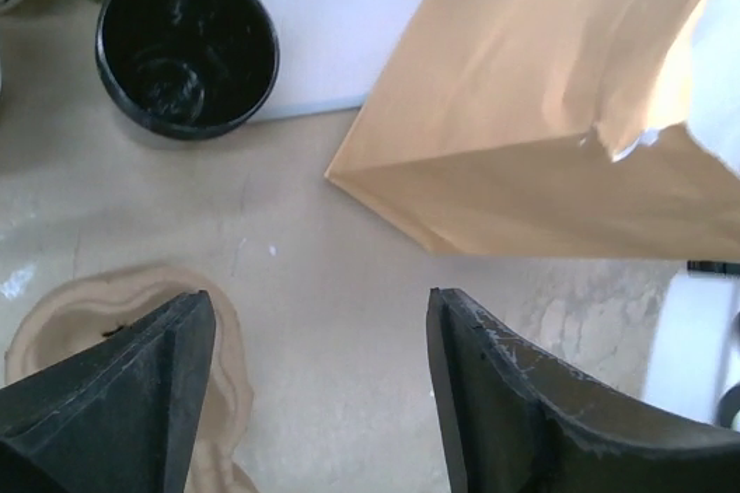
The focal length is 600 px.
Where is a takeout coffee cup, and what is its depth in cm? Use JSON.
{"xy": [185, 30], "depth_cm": 35.1}
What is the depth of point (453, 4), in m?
0.413
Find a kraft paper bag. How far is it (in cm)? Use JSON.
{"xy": [631, 104], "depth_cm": 20.7}
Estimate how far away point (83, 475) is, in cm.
7.8
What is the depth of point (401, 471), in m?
0.439
